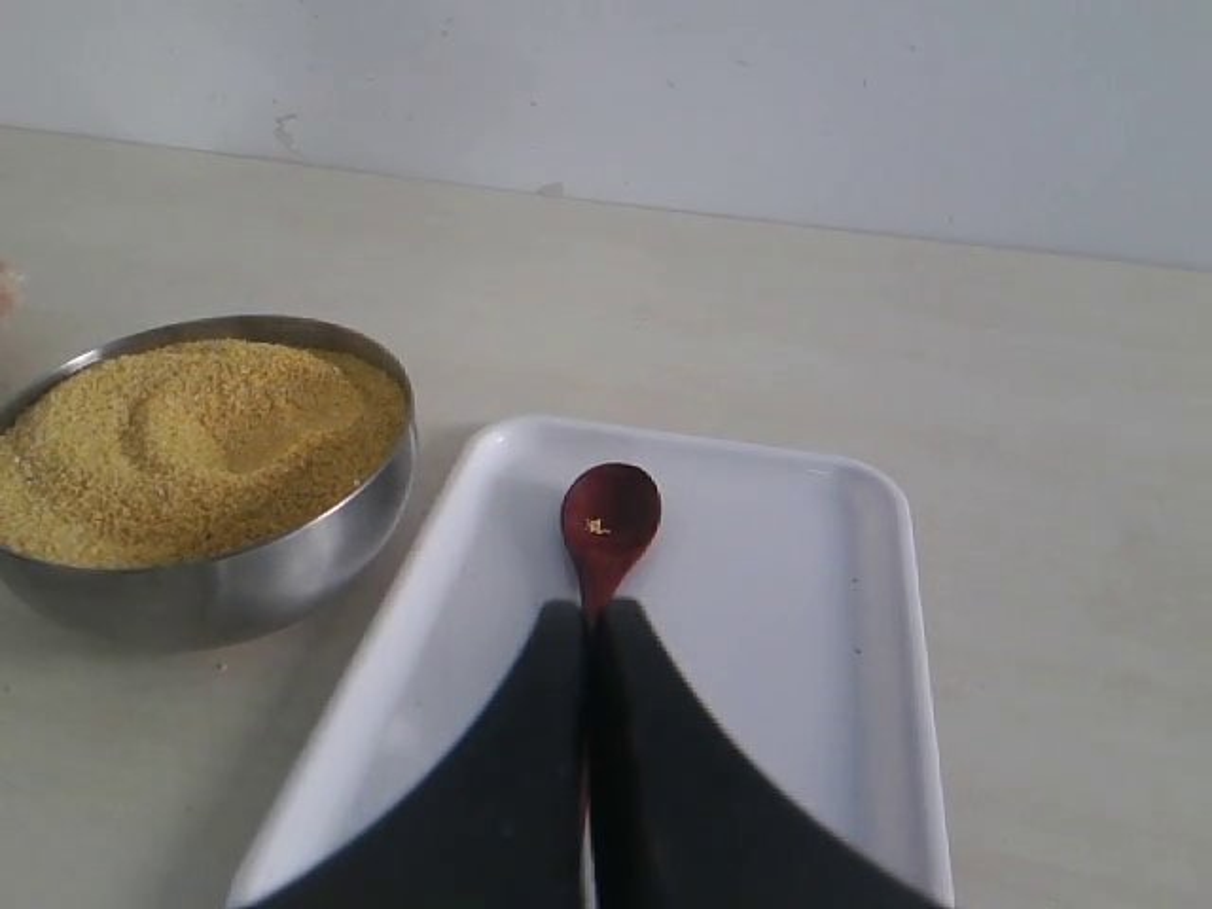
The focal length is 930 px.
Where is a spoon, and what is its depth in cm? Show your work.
Pixel: (612, 502)
Edge pixels: (562, 508), (636, 561)
Size in the image = sqrt((636 - 562)^2 + (561 - 508)^2) = 91 px
Real size: about 3.8 cm
Depth = focal length * real size / size in the image = 930 * 3.8 / 91 = 38.8 cm
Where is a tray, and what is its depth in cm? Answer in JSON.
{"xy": [815, 673], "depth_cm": 33.8}
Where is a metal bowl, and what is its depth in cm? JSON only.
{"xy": [250, 591], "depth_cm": 28.8}
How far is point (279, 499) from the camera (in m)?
0.331
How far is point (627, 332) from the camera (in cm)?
53.3
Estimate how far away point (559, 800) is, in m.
0.073
